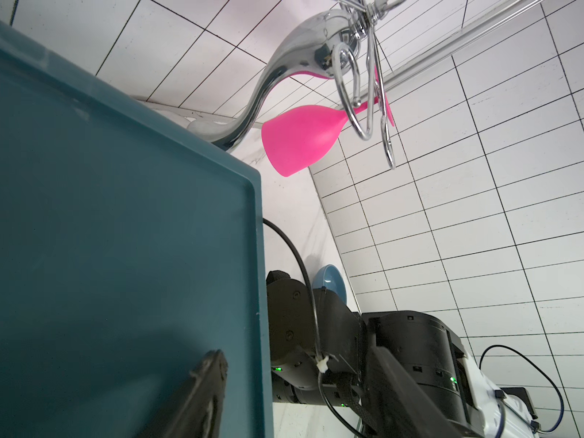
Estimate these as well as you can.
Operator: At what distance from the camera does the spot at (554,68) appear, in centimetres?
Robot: approx. 52.8 centimetres
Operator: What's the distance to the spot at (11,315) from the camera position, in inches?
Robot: approx. 2.6 inches
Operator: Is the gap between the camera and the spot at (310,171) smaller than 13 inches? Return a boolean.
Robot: false
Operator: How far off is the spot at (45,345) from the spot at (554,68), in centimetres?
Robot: approx. 84.4 centimetres
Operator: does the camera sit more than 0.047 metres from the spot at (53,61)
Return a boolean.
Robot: true
